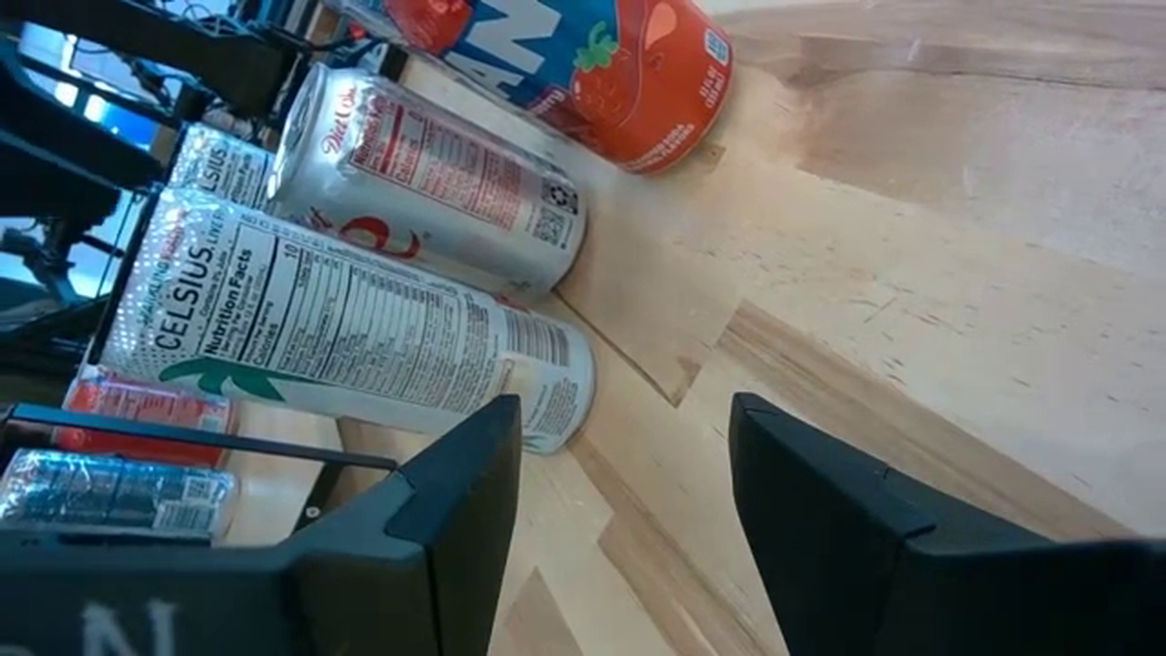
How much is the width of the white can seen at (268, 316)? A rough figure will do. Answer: 5 centimetres
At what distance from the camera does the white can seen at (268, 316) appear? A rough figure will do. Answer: 17 centimetres
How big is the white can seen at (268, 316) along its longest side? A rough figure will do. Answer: 15 centimetres
